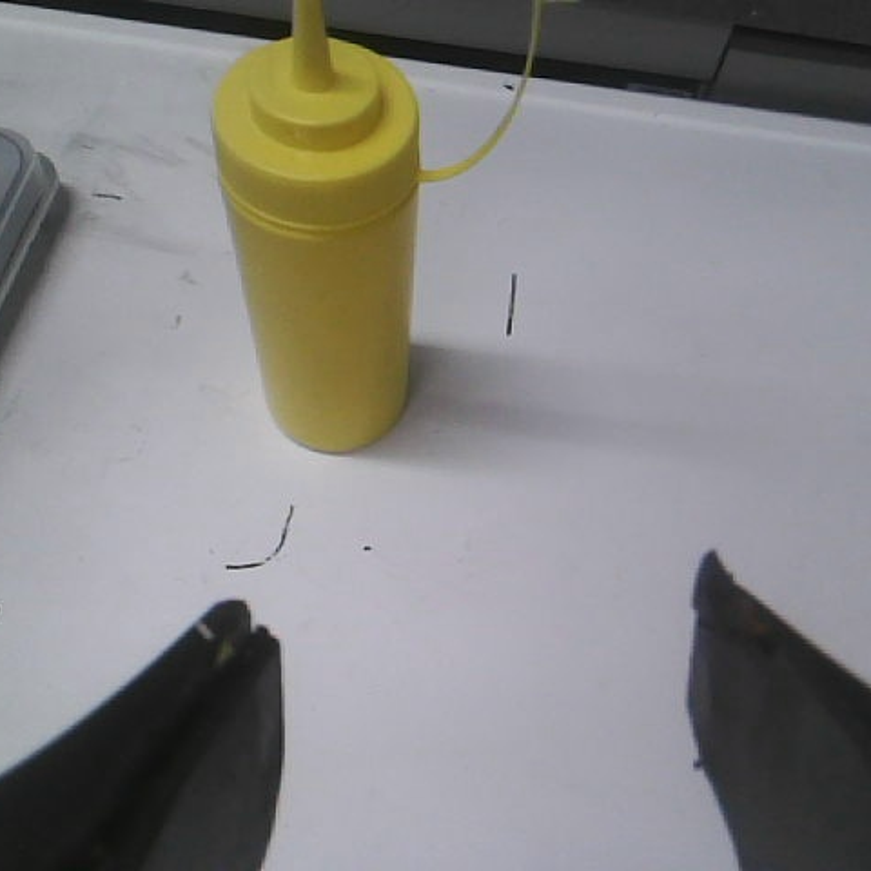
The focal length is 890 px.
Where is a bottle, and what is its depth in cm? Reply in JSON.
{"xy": [316, 117], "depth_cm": 24.8}
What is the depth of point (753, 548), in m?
0.380
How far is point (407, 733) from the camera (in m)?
0.331
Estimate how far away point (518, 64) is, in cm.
52.2
